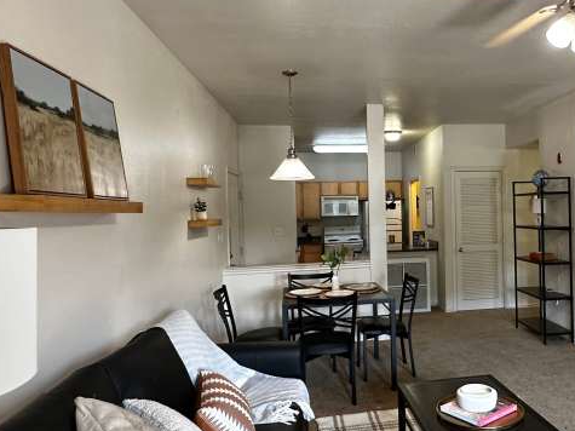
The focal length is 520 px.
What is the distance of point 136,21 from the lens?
3.21m

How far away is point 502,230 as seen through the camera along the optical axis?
22.2 feet

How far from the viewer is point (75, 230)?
240cm

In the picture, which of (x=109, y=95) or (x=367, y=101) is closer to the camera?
(x=109, y=95)

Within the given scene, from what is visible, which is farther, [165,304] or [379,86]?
[379,86]

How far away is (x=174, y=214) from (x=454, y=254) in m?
4.17

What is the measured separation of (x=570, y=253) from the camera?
200 inches

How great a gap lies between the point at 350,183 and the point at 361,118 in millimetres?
3290

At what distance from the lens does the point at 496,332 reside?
5.54 m

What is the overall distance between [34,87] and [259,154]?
5.08 meters

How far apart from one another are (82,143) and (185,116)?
6.41 ft

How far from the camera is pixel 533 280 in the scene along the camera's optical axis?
669 centimetres

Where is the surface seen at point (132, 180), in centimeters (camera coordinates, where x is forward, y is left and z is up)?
(309, 80, 19)

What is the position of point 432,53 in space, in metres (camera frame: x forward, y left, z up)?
(3.69, -1.07, 1.18)

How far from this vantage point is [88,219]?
2.53 m

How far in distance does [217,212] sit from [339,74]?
1.98 metres

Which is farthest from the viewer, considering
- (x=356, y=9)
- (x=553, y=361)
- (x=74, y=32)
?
(x=553, y=361)

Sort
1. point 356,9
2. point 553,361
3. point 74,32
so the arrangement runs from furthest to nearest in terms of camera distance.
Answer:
point 553,361, point 356,9, point 74,32

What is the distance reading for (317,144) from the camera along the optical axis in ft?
28.7

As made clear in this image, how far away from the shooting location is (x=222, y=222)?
5.38 m

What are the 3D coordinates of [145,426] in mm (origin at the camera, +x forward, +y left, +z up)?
(1677, 398, -628)

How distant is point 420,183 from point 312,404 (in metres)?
5.26

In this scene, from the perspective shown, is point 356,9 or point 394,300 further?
point 394,300
